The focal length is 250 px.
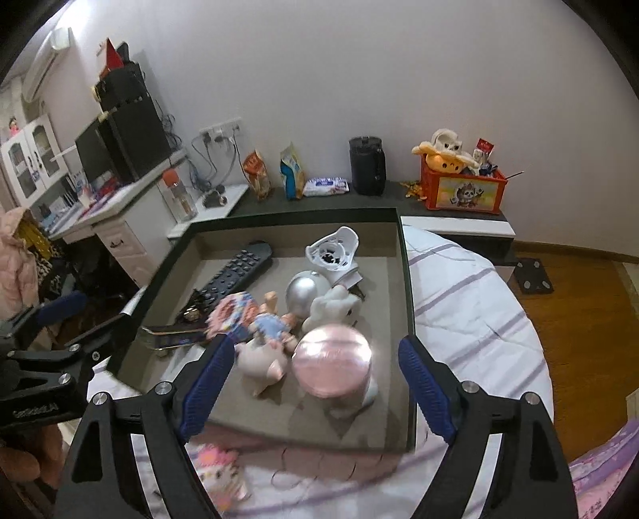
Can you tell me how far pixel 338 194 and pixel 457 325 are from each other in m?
0.886

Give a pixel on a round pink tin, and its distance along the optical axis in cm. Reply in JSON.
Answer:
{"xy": [334, 365], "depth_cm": 13.1}

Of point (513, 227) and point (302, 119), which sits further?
point (513, 227)

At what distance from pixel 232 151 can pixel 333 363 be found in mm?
1179

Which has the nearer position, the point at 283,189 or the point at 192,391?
the point at 192,391

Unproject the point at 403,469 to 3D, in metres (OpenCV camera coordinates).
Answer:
(0.065, 0.145, 0.132)

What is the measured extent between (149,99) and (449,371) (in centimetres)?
138.6

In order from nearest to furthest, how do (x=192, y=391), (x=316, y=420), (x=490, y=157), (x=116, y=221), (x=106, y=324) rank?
(x=192, y=391)
(x=106, y=324)
(x=316, y=420)
(x=116, y=221)
(x=490, y=157)

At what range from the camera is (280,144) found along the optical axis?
39.22 inches

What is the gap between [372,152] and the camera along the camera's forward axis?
0.809 m

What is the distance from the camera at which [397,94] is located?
73.9cm

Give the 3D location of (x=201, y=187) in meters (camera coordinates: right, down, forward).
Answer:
(-0.614, -0.471, 1.173)

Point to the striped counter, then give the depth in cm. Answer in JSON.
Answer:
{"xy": [471, 319], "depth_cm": 20.2}

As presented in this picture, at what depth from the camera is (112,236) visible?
814 millimetres

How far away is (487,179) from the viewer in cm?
68.4

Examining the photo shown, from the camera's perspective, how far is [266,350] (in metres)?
0.180

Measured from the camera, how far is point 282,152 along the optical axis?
0.888 metres

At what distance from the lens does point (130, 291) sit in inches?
57.58

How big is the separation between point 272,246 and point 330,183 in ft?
2.691
